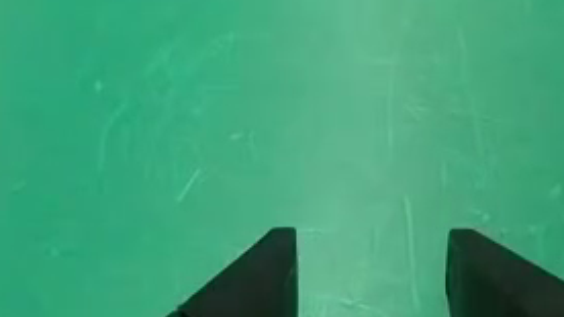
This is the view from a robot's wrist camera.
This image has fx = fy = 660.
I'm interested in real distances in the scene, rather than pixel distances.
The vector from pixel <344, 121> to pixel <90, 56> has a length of 109 mm.
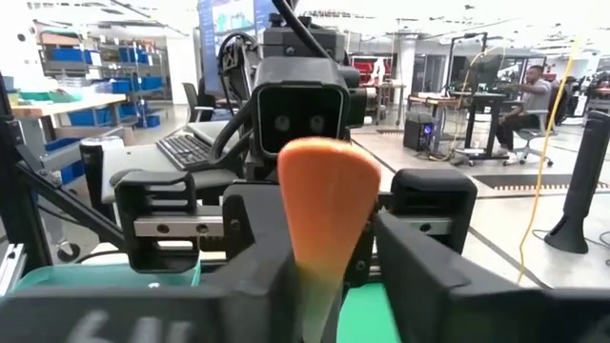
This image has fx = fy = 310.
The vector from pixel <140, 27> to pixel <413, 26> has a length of 4227 mm.
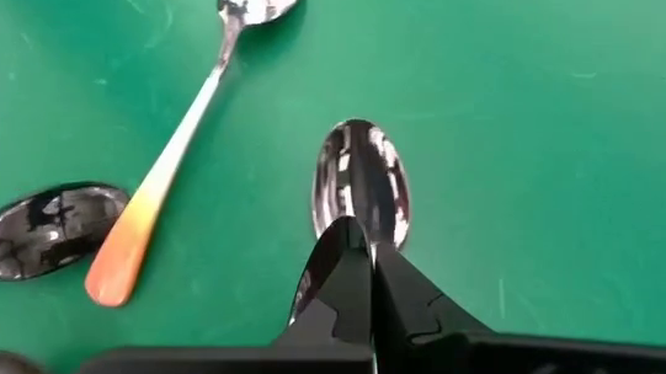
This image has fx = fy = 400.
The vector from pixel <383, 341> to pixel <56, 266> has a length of 124 mm.
